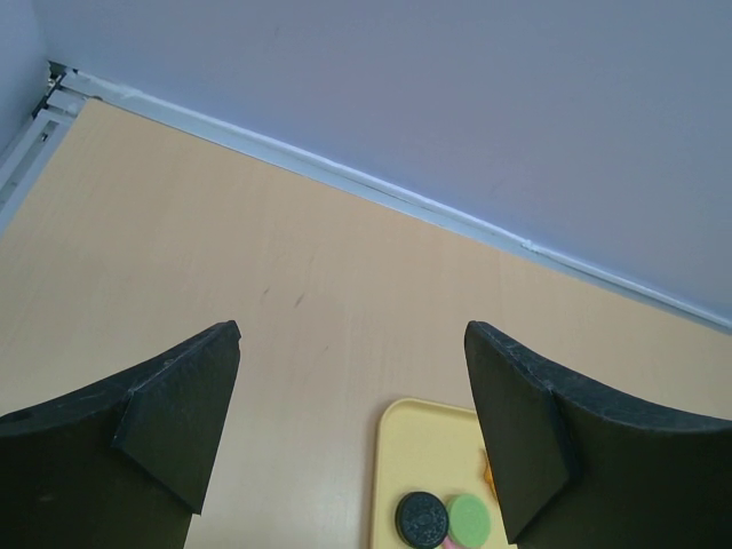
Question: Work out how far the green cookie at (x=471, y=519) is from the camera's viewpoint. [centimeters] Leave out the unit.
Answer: 40.0

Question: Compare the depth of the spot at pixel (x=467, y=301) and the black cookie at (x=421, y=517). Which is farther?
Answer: spot at pixel (x=467, y=301)

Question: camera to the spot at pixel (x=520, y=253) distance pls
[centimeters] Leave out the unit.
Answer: 62.3

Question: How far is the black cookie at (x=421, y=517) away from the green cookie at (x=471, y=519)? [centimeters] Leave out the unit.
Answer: 5.2

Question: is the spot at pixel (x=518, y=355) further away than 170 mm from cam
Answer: No.

